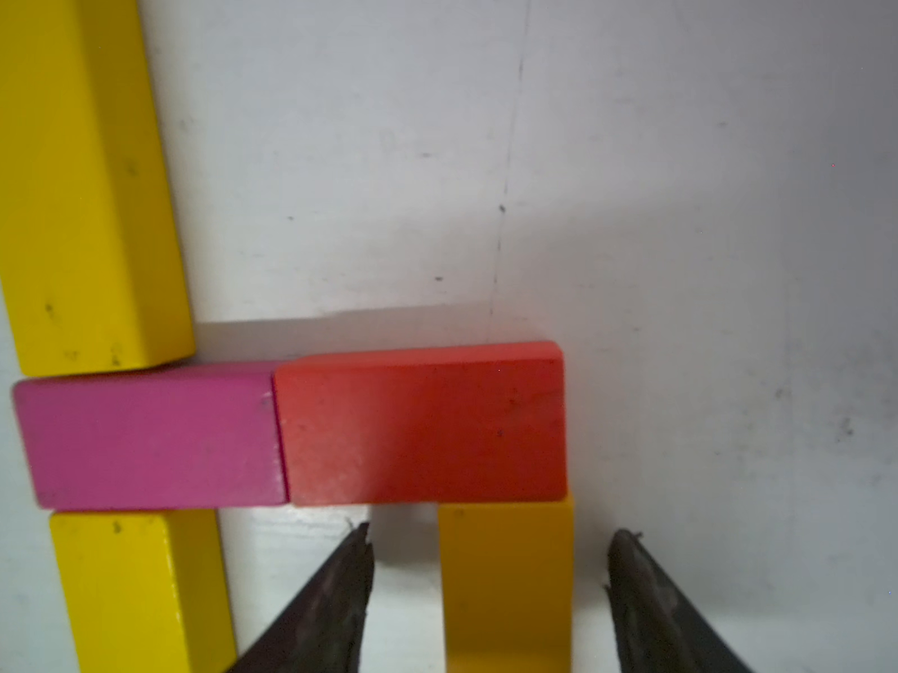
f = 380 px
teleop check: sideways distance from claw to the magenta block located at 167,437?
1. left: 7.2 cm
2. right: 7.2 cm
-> 1.
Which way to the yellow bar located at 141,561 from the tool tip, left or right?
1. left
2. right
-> 1.
